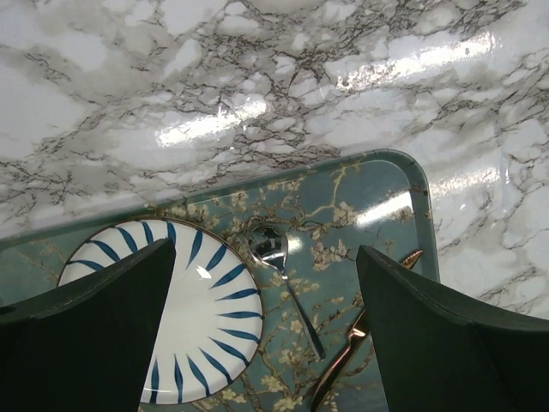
What's the depth to the small spoon at (273, 249)? Reply in plain English.

Approximately 0.308 meters.

In this image, which is closer: the surface at (456, 221) or the surface at (105, 330)? Reply in plain English.

The surface at (105, 330), by the look of it.

how about the surface at (131, 135), is it farther than 0.8 meters from the camera
(Y/N)

N

